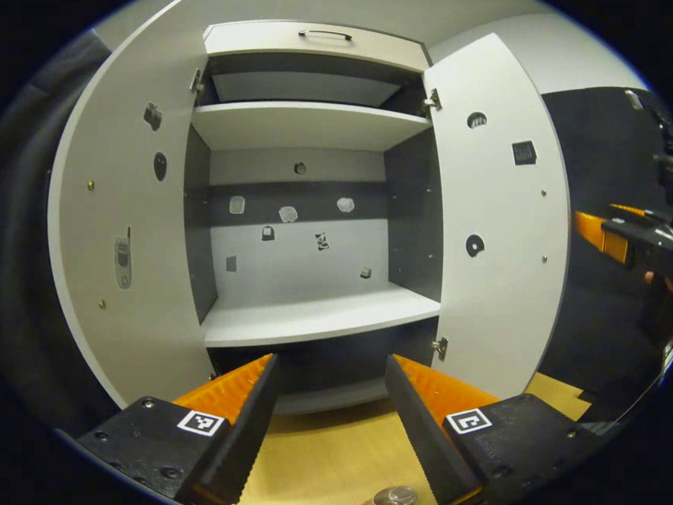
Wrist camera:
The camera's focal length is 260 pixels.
What depth does the camera see the spot at (417, 324) at in millimeters? No need to be exact. Number only.
549
What's the 3D distance the spot at (417, 324) to the spot at (517, 127) in millimeters? No need to be exact. Number only.
505
Tell me the distance from the viewpoint to the spot at (517, 127). Give it in millimeters. No need to be exact. Number only.
248
